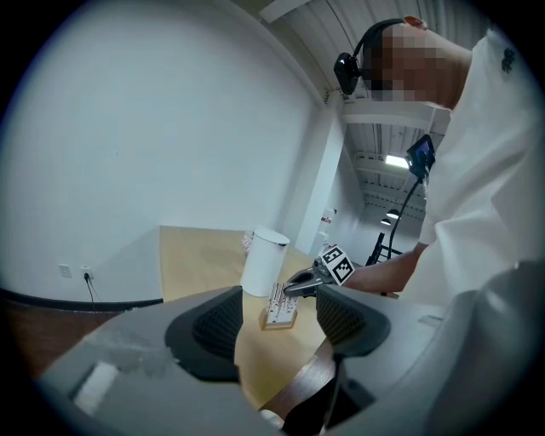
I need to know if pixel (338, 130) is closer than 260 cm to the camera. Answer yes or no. yes
